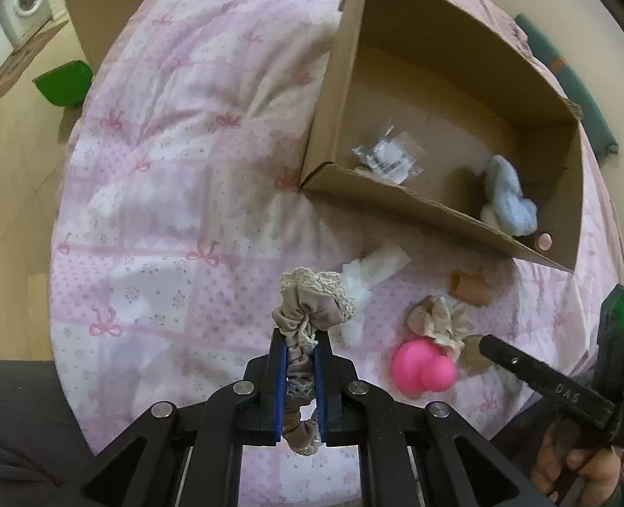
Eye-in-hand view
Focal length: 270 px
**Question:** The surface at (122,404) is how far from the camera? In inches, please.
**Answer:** 4.9

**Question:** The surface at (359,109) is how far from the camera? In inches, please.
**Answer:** 8.6

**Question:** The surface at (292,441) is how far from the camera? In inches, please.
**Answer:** 3.7

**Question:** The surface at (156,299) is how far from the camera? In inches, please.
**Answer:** 6.2

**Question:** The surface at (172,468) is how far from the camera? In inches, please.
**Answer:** 1.7

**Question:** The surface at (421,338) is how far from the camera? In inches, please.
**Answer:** 7.7

